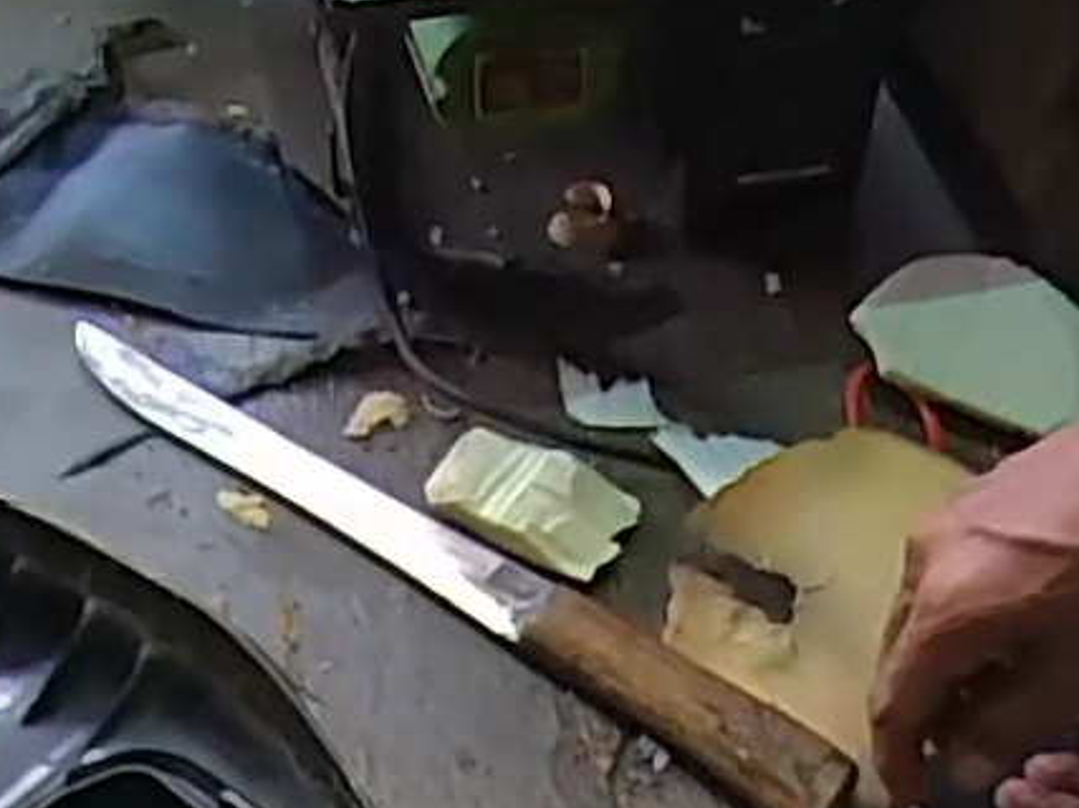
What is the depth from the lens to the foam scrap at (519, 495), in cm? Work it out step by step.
Edge pixels: (446, 452), (621, 550)
Real size across the line of sight ≈ 9.0 cm
Size in the image = √((621 − 446)² + (550 − 452)²) = 201 px
Focal length ≈ 1490 px
Depth = focal length × real size ÷ size in the image = 1490 × 9.0 ÷ 201 = 66.7 cm
